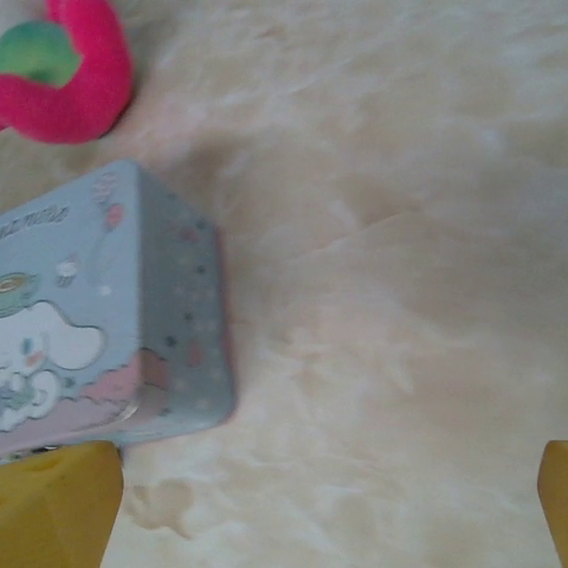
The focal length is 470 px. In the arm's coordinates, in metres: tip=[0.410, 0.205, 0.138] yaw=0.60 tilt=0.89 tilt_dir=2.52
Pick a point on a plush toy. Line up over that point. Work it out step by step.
Plush toy: pixel (42, 68)
Spot straight below the gripper: (441, 465)
Error right in the picture ≈ -0.237 m
Error up in the picture ≈ 0.258 m
Picture right, in the arm's axes = (cos(yaw), sin(yaw)) = (cos(0.60), sin(0.60)) = (0.825, 0.565)
Picture up, in the arm's axes = (-sin(yaw), cos(yaw)) = (-0.565, 0.825)
Move = error right * picture right + error up * picture up = -0.237 * (0.825, 0.565) + 0.258 * (-0.565, 0.825) = (-0.341, 0.079) m
Target = tip + move = (0.410, 0.205) + (-0.341, 0.079) = (0.069, 0.284) m
Distance to move = sqrt((-0.341)^2 + 0.079^2) = 0.350 m
Already lined up (within 0.02 m)? 0.350 >= 0.02, so no
